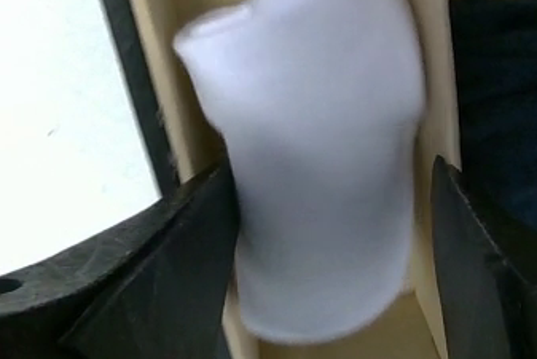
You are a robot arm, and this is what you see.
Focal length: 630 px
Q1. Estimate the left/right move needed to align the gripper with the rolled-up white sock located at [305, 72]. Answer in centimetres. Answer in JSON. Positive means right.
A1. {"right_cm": -0.5}

